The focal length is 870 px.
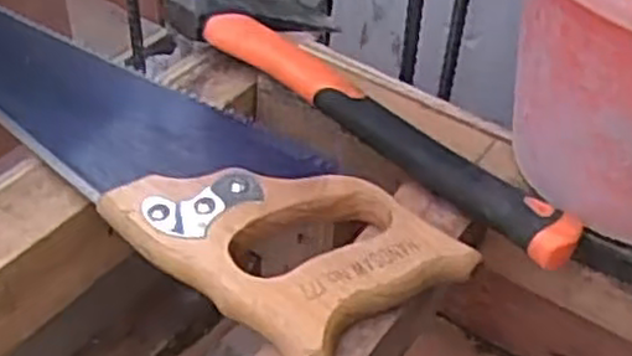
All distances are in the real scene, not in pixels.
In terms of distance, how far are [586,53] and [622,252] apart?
0.138 metres

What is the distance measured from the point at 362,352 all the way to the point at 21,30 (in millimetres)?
365

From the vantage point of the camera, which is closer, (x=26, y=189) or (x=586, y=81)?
(x=586, y=81)

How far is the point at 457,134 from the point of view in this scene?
595mm

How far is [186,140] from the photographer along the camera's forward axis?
55.4 centimetres

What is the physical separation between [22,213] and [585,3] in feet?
1.110

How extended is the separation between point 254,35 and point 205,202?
17.3 cm

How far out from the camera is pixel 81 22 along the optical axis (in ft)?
3.326

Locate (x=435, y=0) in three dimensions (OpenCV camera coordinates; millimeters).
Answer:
(107, -159, 770)

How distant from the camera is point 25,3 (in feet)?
2.386

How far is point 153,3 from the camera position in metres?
0.955

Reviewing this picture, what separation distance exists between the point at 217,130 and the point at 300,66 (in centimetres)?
7.5

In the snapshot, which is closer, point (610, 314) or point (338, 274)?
point (338, 274)

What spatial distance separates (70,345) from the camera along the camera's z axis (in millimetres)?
659

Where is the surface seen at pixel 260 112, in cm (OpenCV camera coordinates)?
(-3.9, -4.7, 62.4)

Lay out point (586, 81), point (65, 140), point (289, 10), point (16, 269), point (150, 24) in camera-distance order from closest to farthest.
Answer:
1. point (586, 81)
2. point (16, 269)
3. point (65, 140)
4. point (289, 10)
5. point (150, 24)

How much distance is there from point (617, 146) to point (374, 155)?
154 mm

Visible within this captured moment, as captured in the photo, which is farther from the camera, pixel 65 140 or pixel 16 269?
pixel 65 140

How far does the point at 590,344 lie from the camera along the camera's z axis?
656 mm

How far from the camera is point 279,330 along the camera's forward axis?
433 mm

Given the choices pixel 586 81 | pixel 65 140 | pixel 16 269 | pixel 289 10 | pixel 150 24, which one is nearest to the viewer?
pixel 586 81

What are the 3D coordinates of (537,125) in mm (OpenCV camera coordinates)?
(131, -31, 509)

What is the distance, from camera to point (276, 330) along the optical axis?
0.435m
